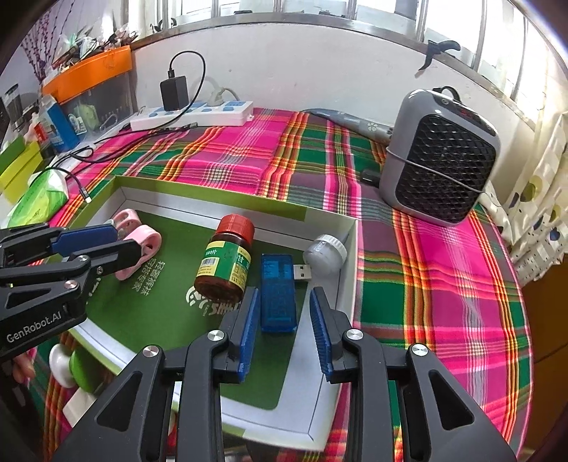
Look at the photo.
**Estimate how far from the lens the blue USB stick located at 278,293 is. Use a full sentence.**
The distance between the lens and the blue USB stick located at 278,293 is 13 cm.

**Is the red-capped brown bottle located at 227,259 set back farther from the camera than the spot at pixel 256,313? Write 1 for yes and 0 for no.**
1

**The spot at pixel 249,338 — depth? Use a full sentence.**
The camera sees the spot at pixel 249,338 at a depth of 8 cm.

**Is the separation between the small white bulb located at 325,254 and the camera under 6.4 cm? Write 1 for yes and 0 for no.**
0

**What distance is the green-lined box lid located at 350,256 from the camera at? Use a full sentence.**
From the lens, the green-lined box lid located at 350,256 is about 14 cm away.

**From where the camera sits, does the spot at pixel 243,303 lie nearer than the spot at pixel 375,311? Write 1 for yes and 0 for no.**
1

